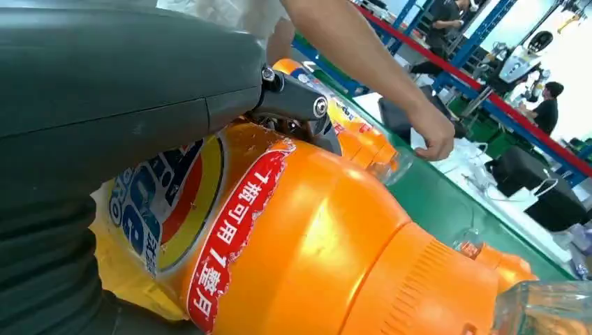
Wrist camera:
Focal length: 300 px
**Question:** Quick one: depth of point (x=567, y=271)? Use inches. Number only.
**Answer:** 24.0

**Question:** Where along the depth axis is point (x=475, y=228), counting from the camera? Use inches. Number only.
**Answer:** 22.1

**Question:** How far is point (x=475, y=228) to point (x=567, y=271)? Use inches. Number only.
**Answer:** 9.7

